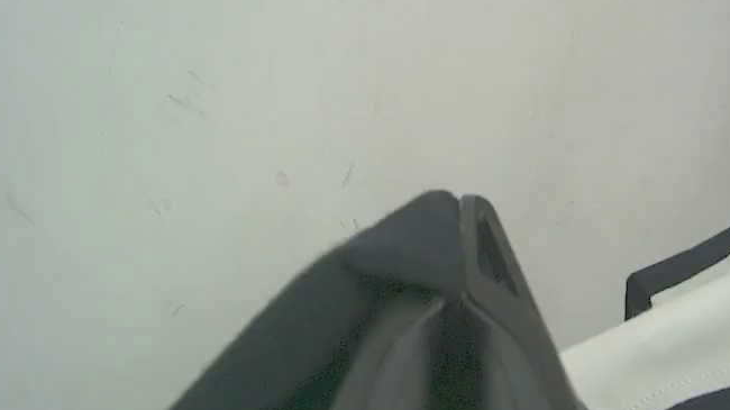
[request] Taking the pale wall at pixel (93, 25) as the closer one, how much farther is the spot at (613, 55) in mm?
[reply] About 123 mm.
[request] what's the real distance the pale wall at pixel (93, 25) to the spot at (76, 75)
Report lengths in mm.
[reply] About 41 mm.
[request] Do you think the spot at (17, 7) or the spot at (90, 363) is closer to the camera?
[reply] The spot at (17, 7).
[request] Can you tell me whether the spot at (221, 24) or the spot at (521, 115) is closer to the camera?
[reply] The spot at (221, 24).
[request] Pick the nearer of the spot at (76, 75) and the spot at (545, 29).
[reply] The spot at (76, 75).
